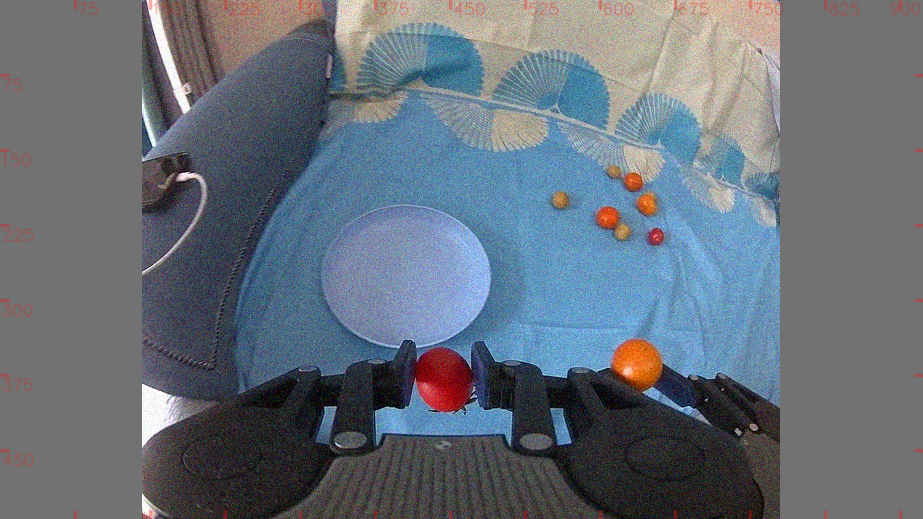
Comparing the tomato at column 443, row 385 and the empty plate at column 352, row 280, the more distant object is the empty plate.
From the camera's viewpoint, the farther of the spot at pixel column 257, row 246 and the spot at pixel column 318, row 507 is the spot at pixel column 257, row 246.
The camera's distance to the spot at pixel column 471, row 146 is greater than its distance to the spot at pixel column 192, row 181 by 299 millimetres.
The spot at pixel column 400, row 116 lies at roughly 532 millimetres from the camera.
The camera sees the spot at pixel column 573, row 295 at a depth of 394 millimetres.
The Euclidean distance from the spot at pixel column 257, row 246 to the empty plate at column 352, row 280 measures 145 millimetres.
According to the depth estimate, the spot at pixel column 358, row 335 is 297 millimetres from the camera.
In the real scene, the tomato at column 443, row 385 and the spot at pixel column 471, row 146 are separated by 473 millimetres, point to point.
